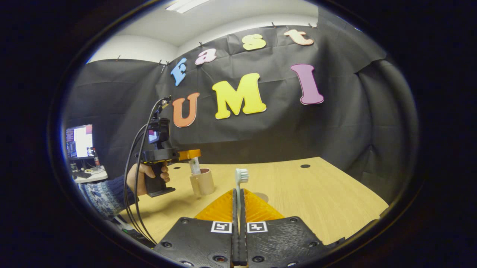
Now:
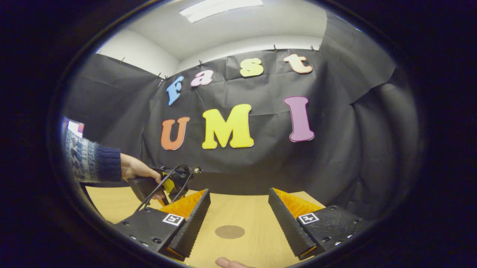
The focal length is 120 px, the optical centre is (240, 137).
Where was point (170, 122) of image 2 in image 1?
[180, 101]
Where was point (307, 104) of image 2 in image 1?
[313, 70]
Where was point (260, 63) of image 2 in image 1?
[261, 38]
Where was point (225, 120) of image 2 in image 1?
[235, 89]
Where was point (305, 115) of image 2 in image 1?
[313, 80]
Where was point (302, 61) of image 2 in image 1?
[302, 35]
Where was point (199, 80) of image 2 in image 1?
[202, 58]
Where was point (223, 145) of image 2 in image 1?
[236, 113]
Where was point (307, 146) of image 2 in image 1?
[318, 109]
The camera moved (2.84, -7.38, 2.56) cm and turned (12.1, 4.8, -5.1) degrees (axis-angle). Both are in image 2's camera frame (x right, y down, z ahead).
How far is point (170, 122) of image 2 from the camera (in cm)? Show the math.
Match in image 1: (180, 101)
Lens distortion: too large to triangulate
Depth by eye: about 96.1 cm
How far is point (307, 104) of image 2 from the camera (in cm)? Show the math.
Match in image 1: (313, 70)
Lens distortion: too large to triangulate
Depth by eye: about 59.5 cm
